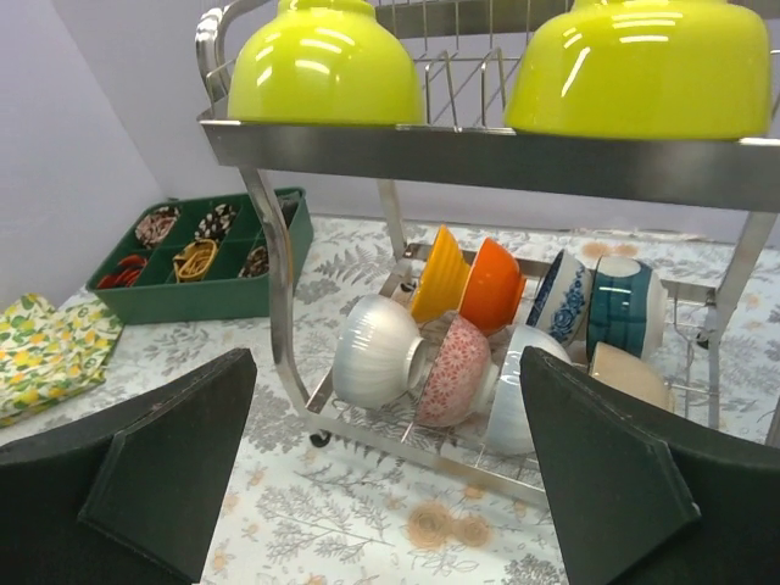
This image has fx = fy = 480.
Input: From the tips of the fingers, how far forward along the approach axis is the glossy round lime bowl seen at (323, 63)? Give it in cm. Just the number.
Output: 14.3
Input: Lateral shift needed to align the end effector with the glossy round lime bowl seen at (323, 63)? Give it in cm. Just the number. Positive means right.
Output: -3.0
Input: Lateral shift needed to align the end effector with the white bowl seen at (380, 350)? Give it in cm. Just the number. Positive means right.
Output: -0.8
Input: Tool tip moves 30 centimetres along its heading. Still short of the white bowl seen at (380, 350) afterwards? True or false?
Output: False
